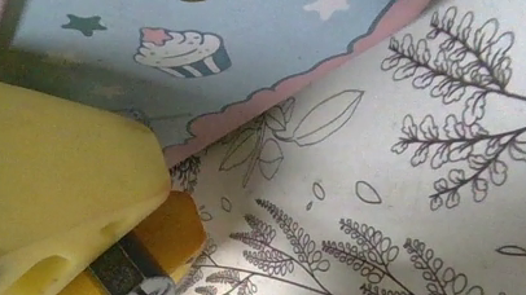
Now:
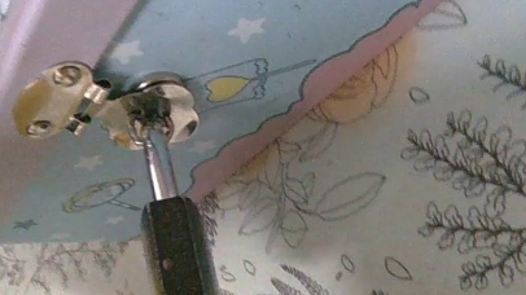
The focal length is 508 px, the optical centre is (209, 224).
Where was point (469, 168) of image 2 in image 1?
[450, 72]
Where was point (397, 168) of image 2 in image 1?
[376, 81]
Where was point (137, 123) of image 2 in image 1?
moved
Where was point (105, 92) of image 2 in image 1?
moved
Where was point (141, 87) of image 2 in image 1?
moved
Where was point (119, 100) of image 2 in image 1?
moved
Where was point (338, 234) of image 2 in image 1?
[312, 160]
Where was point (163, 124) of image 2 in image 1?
moved
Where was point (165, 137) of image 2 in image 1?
moved
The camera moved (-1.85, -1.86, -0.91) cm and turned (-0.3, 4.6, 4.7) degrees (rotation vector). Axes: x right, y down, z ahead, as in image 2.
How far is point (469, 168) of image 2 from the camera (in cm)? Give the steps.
Same point in image 1: (450, 72)
Lens distortion: small
Corrected for the turn = (450, 72) rotated by (0.3, -4.6, -4.7) degrees = (389, 57)
Disparity in y = 57 - 168 = -111 px
Pixels from centre = 57 - 224 = -167 px
Depth = (focal length * move down - pixels from centre * move ahead) / disparity = (508 * (-1.86) - (-167) * (-0.91)) / (-111) = (-944.88 - 151.97) / (-111) = -1096.85 / (-111) = 9.9 cm
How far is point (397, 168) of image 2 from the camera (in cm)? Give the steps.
Same point in image 1: (376, 81)
Lens distortion: small
Corrected for the turn = (376, 81) rotated by (0.3, -4.6, -4.7) degrees = (320, 70)
Disparity in y = 70 - 168 = -98 px
Pixels from centre = 70 - 224 = -154 px
Depth = (focal length * move down - pixels from centre * move ahead) / disparity = (508 * (-1.86) - (-154) * (-0.91)) / (-98) = (-944.88 - 140.14) / (-98) = -1085.02 / (-98) = 11.1 cm
